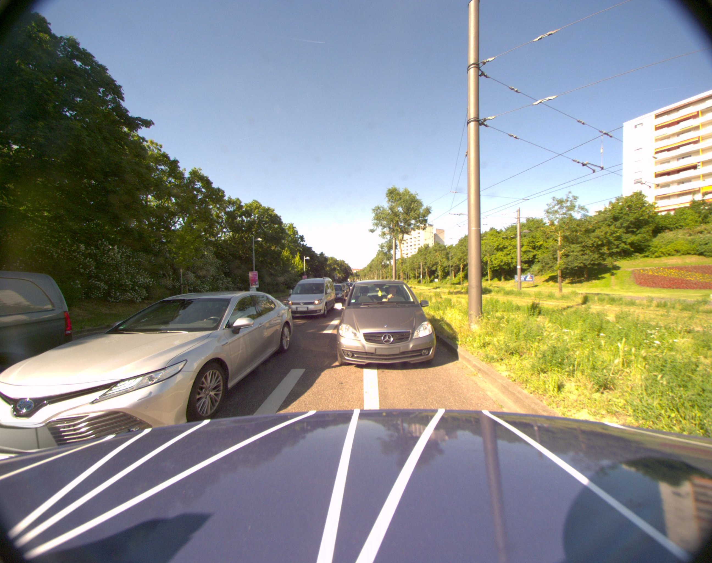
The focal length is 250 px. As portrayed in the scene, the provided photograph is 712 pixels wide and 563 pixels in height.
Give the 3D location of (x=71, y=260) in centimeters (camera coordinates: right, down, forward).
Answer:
(-1521, -126, 1329)

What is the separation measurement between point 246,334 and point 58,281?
15.5m

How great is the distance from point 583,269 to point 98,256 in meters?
55.3

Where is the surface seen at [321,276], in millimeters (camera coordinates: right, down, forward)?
(-10964, -2374, 75878)

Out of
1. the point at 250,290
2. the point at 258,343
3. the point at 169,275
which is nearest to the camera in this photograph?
the point at 258,343

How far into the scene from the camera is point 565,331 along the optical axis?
19.8 ft

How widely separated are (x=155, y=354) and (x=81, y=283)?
52.5 ft

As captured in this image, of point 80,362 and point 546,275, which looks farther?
point 546,275

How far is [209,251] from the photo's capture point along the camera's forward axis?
2605 cm

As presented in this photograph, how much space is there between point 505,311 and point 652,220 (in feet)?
157

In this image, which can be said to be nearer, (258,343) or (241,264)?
(258,343)

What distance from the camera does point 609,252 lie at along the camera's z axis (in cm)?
3779

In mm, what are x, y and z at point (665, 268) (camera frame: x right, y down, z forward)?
(38435, -1951, 31135)

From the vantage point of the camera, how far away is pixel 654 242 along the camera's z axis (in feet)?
113

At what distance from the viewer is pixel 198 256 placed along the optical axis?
23.2 m

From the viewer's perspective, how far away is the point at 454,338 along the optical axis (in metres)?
6.13

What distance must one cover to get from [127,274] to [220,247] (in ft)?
41.9

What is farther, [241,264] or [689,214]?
[689,214]

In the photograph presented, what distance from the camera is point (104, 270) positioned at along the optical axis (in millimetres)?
14104

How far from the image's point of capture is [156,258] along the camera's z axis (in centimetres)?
1960

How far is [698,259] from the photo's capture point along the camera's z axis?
101ft

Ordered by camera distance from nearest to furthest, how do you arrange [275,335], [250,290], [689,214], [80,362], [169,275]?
[80,362]
[275,335]
[169,275]
[250,290]
[689,214]

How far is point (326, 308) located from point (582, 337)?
345 inches
